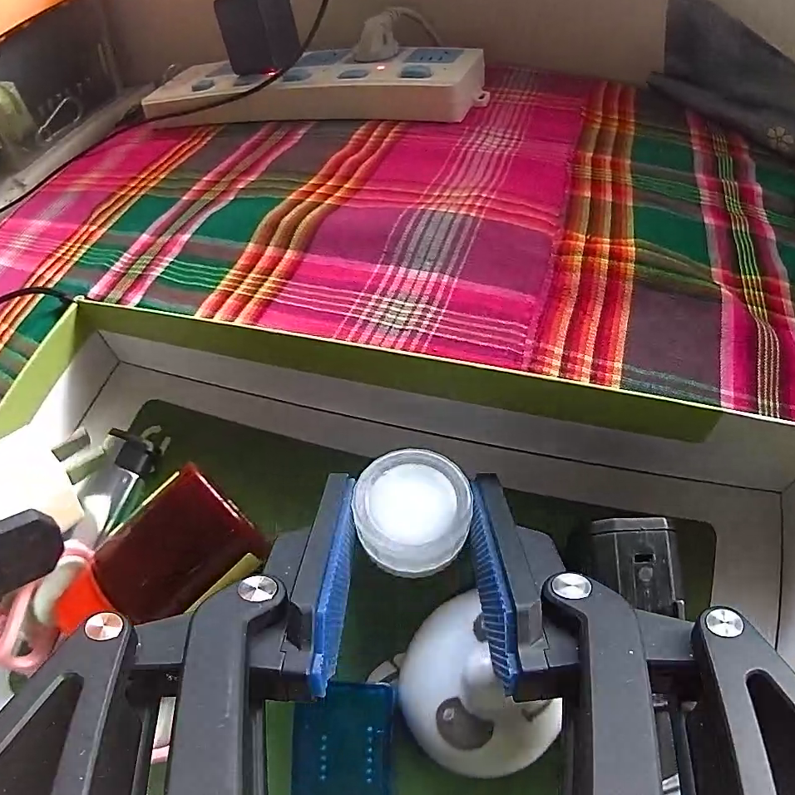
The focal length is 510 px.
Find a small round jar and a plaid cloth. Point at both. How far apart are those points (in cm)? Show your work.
Small round jar: pixel (412, 509), depth: about 11.0 cm
Plaid cloth: pixel (412, 204), depth: about 22.0 cm
Gap in the image plane: about 10.2 cm
Depth gap = 22.0 - 11.0 = 11.0 cm
Total distance = sqrt(gap in the image plane^2 + depth gap^2) = sqrt(10.2^2 + 11.0^2) = 15.0 cm
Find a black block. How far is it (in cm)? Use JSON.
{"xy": [635, 566], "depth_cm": 9.6}
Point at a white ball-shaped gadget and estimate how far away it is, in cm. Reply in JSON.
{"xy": [477, 703], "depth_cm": 8.3}
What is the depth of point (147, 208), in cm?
25.7
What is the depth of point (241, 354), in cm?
14.3
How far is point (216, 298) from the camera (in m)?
0.198
